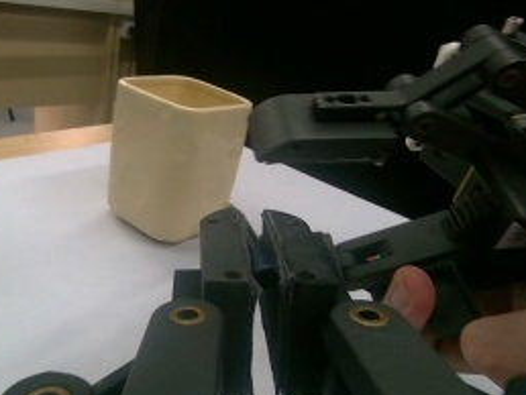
**Not the length, the width: how wide is the pen holder (mm)?**
98

